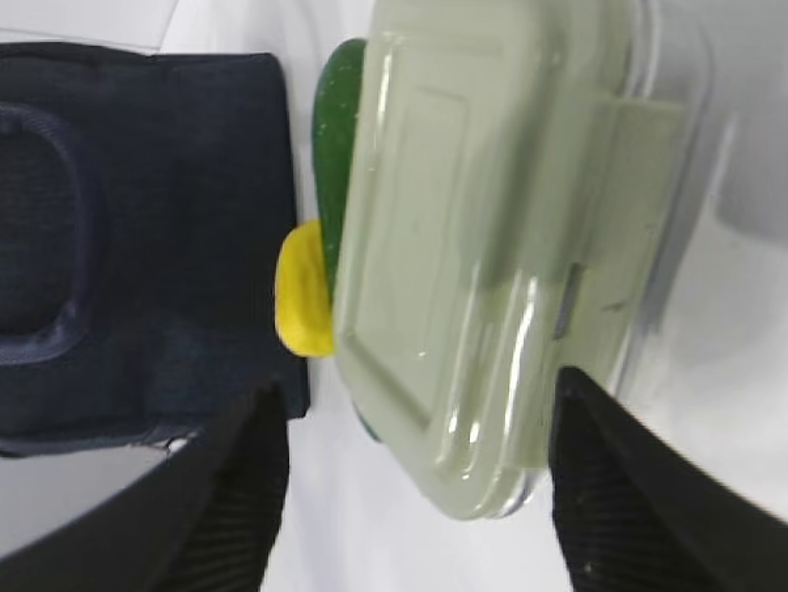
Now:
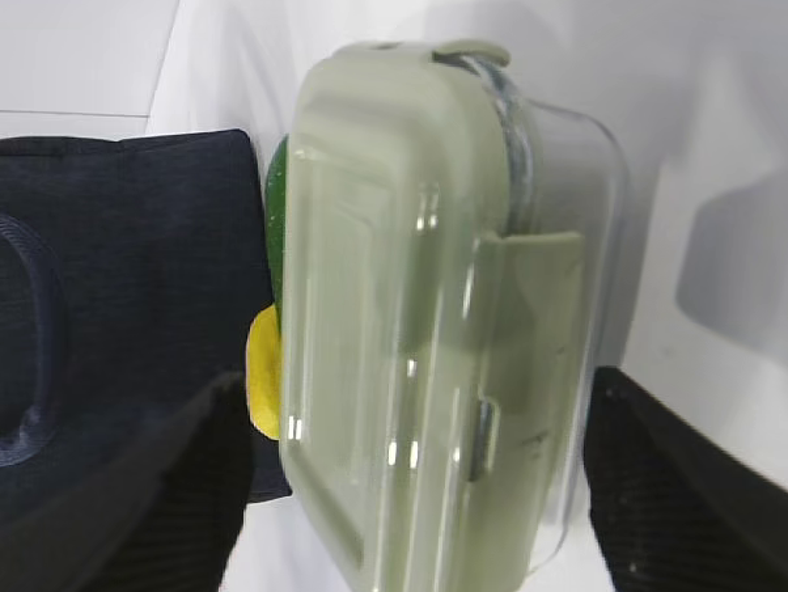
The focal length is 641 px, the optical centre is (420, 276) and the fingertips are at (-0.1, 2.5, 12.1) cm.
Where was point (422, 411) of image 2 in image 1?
[512, 271]
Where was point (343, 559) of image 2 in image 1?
[403, 431]
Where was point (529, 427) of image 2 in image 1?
[612, 295]
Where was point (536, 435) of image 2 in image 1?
[615, 303]
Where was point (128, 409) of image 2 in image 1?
[156, 319]
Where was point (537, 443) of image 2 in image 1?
[614, 311]
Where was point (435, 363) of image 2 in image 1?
[533, 225]
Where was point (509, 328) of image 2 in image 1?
[611, 193]
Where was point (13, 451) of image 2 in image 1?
[48, 345]
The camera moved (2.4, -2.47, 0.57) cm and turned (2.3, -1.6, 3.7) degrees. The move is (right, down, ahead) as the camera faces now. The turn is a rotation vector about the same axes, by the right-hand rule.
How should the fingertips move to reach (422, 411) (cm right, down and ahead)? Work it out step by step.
Match in image 1: (512, 271)
Lens distortion: small
Corrected for the turn = (512, 271) rotated by (-2.3, 1.6, -3.7) degrees = (531, 290)
Parallax in y = 290 - 411 = -121 px
Pixels from centre = 290 - 276 = 14 px
Depth = (focal length * move down - pixels from centre * move ahead) / parallax = (641 * (-2.47) - 14 * 0.57) / (-121) = (-1583.27 - 7.98) / (-121) = -1591.25 / (-121) = 13.2 cm
Right of the camera = (x - centre x) * depth / focal length = (422 - 420) * 13.2 / 641 = 0.0 cm
Down from the camera = (y - centre y) * depth / focal length = (411 - 276) * 13.2 / 641 = 2.8 cm
Offset = (right, down, depth) - fingertips = (0.0, 2.8, 13.2) - (-0.1, 2.5, 12.1) = (0.1, 0.3, 1.1) cm
Is that point where the fingertips would close? maybe
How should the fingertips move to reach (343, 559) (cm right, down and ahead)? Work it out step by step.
Match in image 1: (403, 431)
Lens distortion: small
Corrected for the turn = (403, 431) rotated by (-2.3, 1.6, -3.7) degrees = (432, 459)
Parallax in y = 459 - 559 = -100 px
Pixels from centre = 459 - 276 = 183 px
Depth = (focal length * move down - pixels from centre * move ahead) / parallax = (641 * (-2.47) - 183 * 0.57) / (-100) = (-1583.27 - 104.31) / (-100) = -1687.58 / (-100) = 16.9 cm
Right of the camera = (x - centre x) * depth / focal length = (343 - 420) * 16.9 / 641 = -2.0 cm
Down from the camera = (y - centre y) * depth / focal length = (559 - 276) * 16.9 / 641 = 7.5 cm
Offset = (right, down, depth) - fingertips = (-2.0, 7.5, 16.9) - (-0.1, 2.5, 12.1) = (-1.9, 5.0, 4.8) cm
Is that point where the fingertips would close? no
